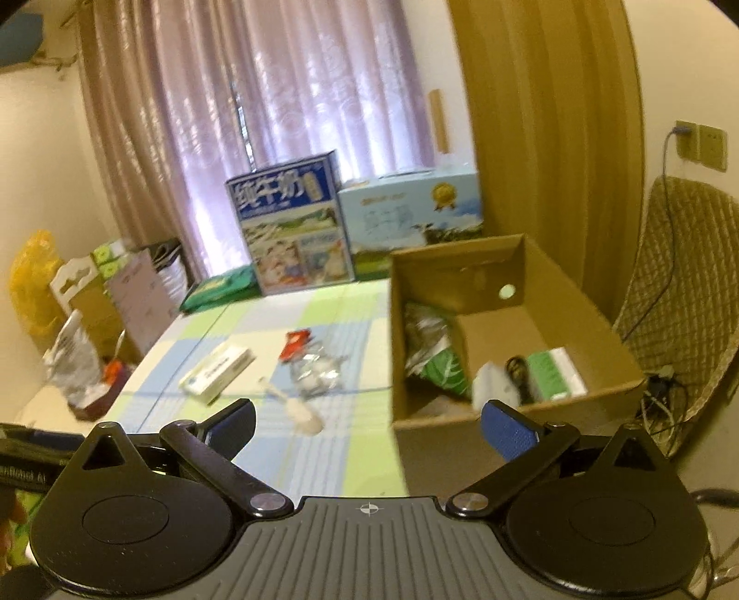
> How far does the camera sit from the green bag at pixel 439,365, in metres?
About 0.416 m.
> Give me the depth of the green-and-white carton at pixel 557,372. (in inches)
About 13.3 in.
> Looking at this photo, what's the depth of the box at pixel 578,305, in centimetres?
About 33.2 cm.
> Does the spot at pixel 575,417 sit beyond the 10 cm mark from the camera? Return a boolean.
True
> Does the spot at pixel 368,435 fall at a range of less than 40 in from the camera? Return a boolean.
True
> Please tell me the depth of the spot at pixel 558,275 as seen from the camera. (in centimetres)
About 37.4 cm.
